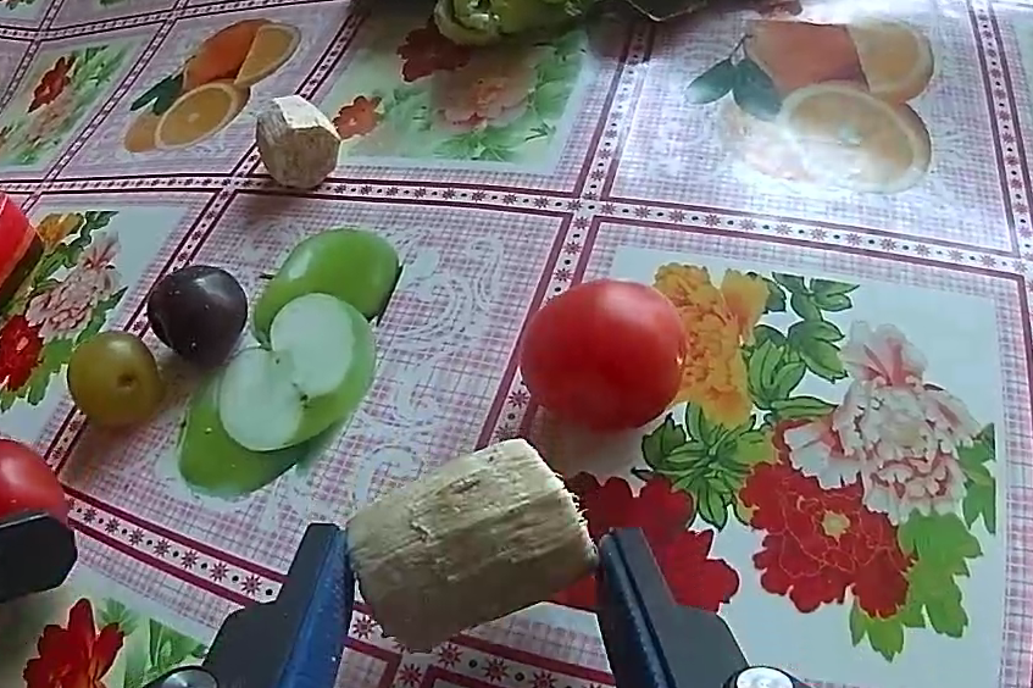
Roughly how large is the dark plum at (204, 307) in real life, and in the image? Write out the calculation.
True span ≈ 2.6 cm
Opposite edges: (168, 347), (234, 276)
Apparent span = sqrt((234 - 168)^2 + (347 - 276)^2) = 97 px
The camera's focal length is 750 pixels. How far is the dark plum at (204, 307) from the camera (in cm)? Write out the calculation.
Distance from the camera = focal length * true span / apparent span = 750 * 2.6 / 97 = 20.1 cm
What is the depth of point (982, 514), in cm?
12.4
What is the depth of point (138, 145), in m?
0.289
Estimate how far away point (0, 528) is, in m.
0.133
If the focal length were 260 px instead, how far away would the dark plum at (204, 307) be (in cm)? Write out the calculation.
Distance from the camera = focal length * true span / apparent span = 260 * 2.6 / 97 = 7.0 cm
